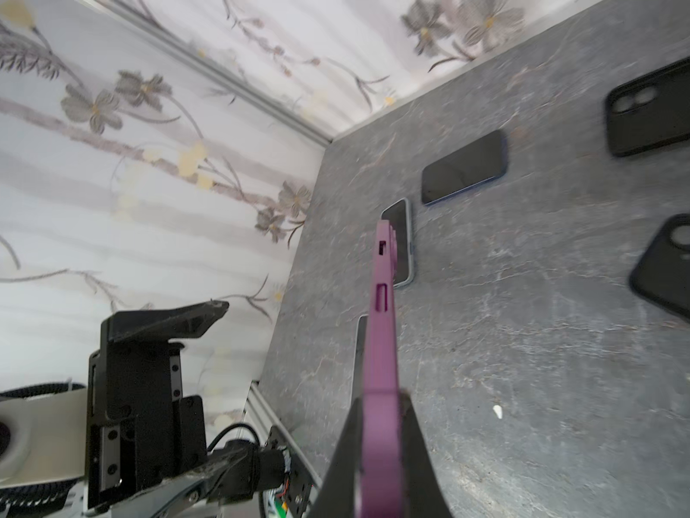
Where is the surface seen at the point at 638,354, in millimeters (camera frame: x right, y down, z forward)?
(248, 76, 221)

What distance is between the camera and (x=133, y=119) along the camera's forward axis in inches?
29.00

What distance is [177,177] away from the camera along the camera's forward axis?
2.589ft

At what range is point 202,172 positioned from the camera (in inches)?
32.10

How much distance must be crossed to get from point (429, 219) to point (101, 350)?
411mm

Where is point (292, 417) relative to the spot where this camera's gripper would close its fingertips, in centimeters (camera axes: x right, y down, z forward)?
(-12.1, 27.6, 57.5)

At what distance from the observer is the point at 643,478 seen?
0.671ft

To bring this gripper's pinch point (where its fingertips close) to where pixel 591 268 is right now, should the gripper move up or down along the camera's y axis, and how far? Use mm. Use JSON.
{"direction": "up", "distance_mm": 38}

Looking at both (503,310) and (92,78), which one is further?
(92,78)

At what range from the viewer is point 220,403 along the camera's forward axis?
86.9cm

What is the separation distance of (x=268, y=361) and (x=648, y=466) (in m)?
0.796

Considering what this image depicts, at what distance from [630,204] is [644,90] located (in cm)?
11.6

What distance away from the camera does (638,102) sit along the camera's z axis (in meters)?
0.258

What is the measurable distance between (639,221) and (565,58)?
0.758 ft

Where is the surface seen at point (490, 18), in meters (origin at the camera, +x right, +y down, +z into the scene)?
(0.233, -0.362, 0.432)

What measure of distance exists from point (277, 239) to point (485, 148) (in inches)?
26.45

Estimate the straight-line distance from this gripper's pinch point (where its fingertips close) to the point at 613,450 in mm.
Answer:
268

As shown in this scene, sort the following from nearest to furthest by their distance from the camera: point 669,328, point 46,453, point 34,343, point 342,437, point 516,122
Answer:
point 342,437, point 669,328, point 46,453, point 516,122, point 34,343

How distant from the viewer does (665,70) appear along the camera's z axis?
9.49 inches

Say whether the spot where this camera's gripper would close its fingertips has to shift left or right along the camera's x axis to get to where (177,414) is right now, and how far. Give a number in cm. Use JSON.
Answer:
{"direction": "left", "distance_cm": 14.3}

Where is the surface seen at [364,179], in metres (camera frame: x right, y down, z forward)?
(0.050, -0.175, 0.680)

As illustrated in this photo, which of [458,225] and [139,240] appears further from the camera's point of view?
[139,240]

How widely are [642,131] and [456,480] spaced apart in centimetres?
39.7

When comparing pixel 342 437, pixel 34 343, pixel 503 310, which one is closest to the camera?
pixel 342 437

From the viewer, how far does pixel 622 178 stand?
257 millimetres

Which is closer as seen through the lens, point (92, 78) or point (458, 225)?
point (458, 225)

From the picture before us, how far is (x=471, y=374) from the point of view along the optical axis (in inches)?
13.48
